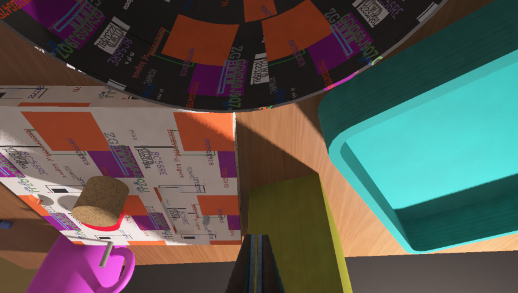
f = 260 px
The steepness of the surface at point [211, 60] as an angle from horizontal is 73 deg.
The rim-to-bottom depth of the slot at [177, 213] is 0.5 cm.
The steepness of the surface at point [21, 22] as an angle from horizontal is 89 deg.
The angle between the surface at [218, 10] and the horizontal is 51 deg.
